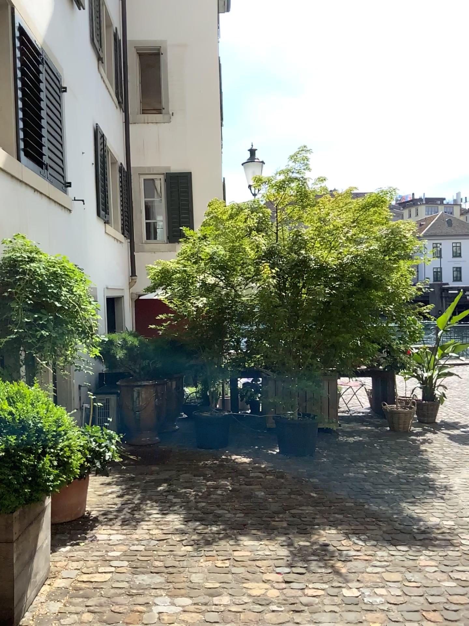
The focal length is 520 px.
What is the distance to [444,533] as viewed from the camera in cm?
362

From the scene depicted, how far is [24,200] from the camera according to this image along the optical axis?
15.5ft

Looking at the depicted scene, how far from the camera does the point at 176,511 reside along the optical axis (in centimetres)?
398

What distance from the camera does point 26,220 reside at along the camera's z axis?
4.75 m

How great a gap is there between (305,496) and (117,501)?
1547 millimetres

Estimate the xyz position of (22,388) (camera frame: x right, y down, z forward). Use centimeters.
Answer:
(-111, 40, 270)

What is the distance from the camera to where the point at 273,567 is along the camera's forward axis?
10.1 feet

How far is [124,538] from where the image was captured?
347 cm

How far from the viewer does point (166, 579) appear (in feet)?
9.57

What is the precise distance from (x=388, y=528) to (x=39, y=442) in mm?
2480

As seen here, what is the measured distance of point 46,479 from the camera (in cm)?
257

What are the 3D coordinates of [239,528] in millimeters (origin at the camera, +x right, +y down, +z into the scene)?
(28, 1522, 3652)

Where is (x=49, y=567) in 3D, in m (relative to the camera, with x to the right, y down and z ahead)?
(-1.07, 1.47, 2.99)

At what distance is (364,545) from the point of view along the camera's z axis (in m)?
3.38
